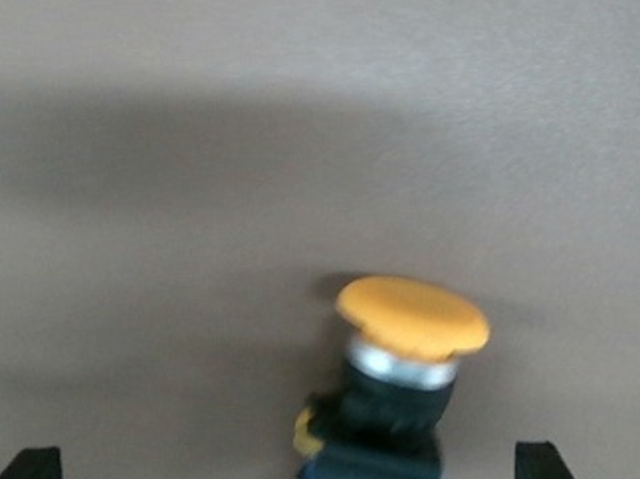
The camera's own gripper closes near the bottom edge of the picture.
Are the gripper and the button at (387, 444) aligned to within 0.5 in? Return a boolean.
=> False
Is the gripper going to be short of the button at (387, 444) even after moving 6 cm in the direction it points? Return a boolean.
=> False
